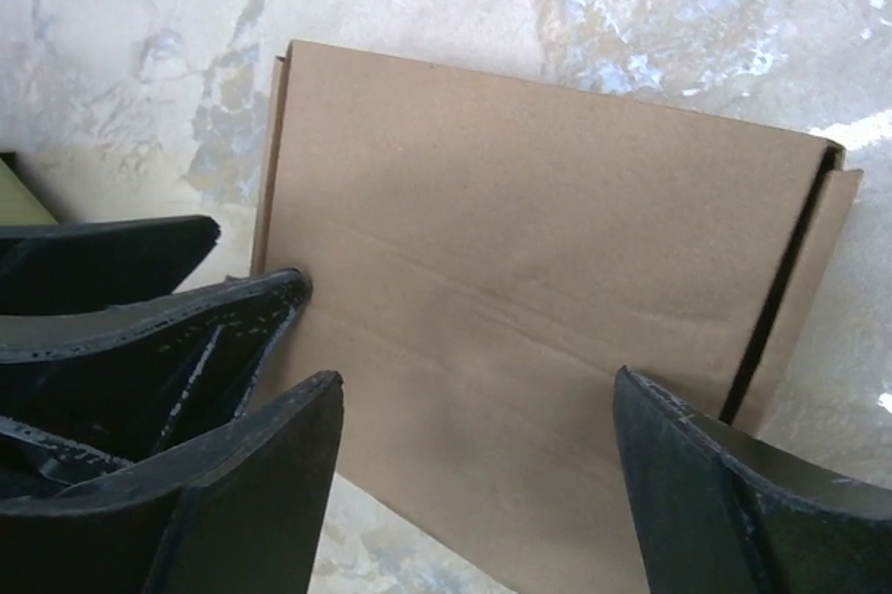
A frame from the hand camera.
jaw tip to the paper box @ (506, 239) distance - 1.7 inches
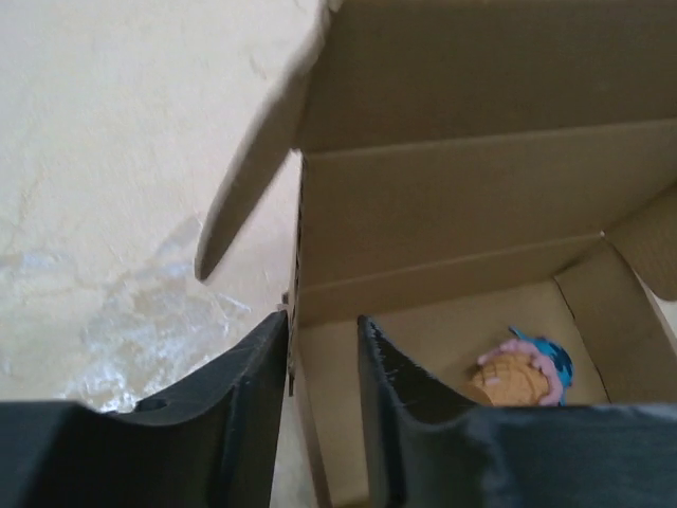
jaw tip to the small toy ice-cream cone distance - 4.1 inches
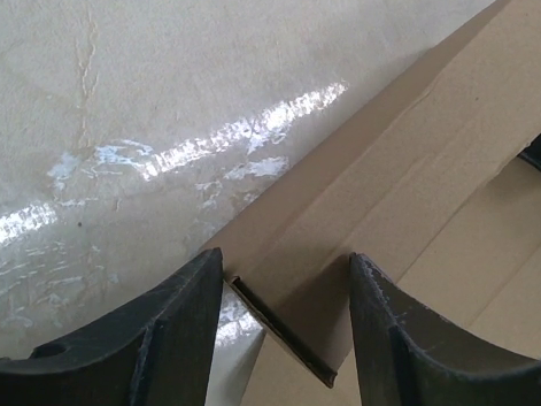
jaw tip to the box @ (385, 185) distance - 1.7 inches
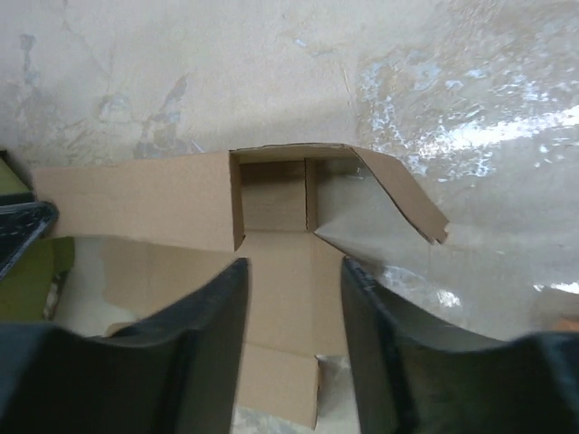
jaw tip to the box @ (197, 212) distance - 2.4 inches
